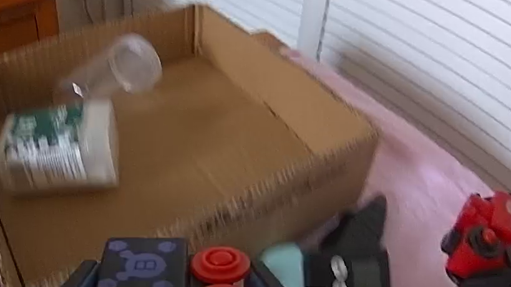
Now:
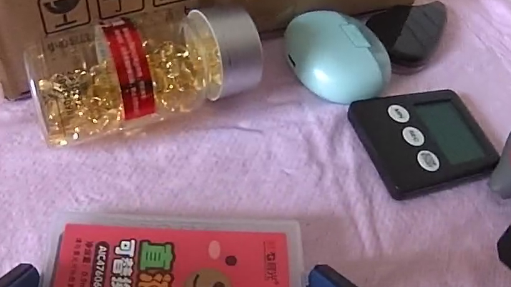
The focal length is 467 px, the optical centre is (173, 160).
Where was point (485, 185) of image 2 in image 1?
out of view
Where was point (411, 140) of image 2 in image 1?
out of view
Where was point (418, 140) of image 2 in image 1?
out of view
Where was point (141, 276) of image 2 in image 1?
out of view
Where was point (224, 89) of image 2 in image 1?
out of view
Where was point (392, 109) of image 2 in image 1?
out of view
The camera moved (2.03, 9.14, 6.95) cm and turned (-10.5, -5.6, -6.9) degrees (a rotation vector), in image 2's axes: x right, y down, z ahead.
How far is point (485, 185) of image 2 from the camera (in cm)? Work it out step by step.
Same point in image 1: out of view, so can't triangulate
Depth by eye ≈ 18.1 cm
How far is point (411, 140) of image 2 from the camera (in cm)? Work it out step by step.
Same point in image 1: out of view, so can't triangulate
Depth by eye ≈ 18.6 cm
